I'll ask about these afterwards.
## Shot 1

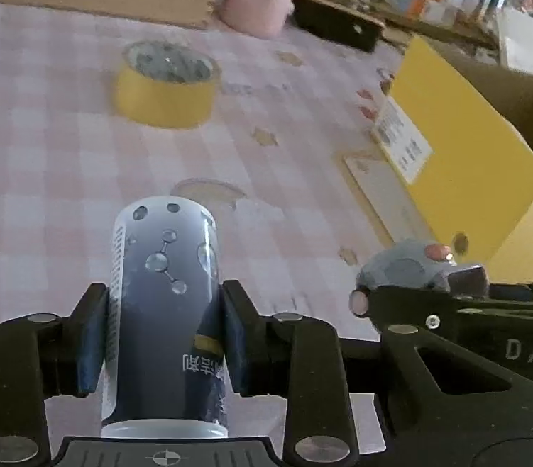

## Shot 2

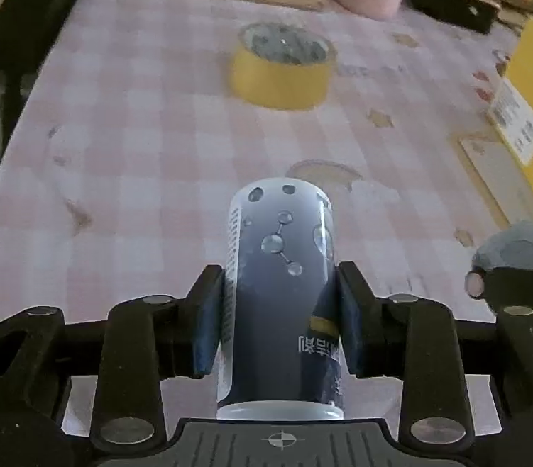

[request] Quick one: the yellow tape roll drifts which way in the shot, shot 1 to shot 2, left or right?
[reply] right
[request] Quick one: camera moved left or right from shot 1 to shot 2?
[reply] left
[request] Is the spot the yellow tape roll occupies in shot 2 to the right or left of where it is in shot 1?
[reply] right
